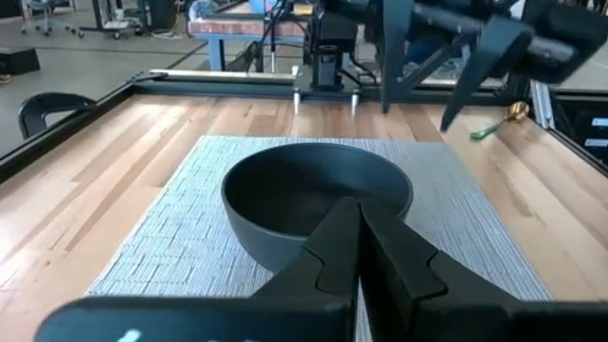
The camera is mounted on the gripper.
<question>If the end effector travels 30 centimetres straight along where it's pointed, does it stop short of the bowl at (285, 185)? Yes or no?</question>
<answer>No.</answer>
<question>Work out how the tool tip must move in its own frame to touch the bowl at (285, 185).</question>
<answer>It's 5.2 centimetres to the left, 10.3 centimetres down and 24.6 centimetres forward in the gripper's frame.</answer>
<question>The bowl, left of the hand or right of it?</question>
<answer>Left, judging by the image.</answer>
